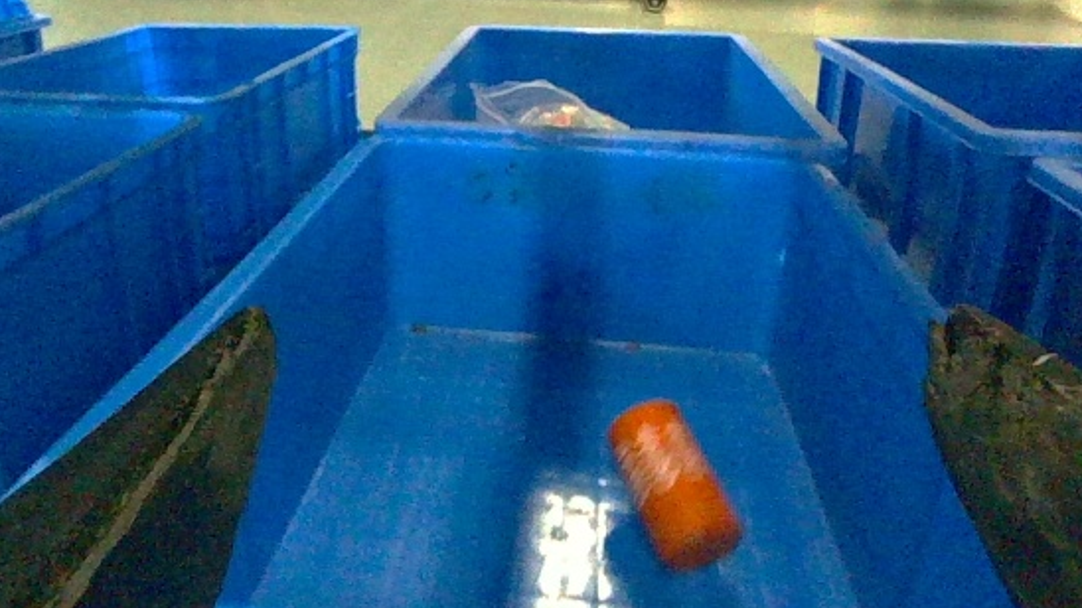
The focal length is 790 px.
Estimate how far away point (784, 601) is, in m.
0.396
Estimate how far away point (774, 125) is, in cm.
73.3
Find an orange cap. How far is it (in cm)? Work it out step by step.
Position in the image: (674, 482)
Edges: (637, 502), (709, 466)
Size in the image = sqrt((709 - 637)^2 + (502 - 466)^2) = 80 px
Actual size: about 4.4 cm
Distance = focal length * actual size / size in the image = 790 * 4.4 / 80 = 43.5 cm
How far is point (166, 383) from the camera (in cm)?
8.4
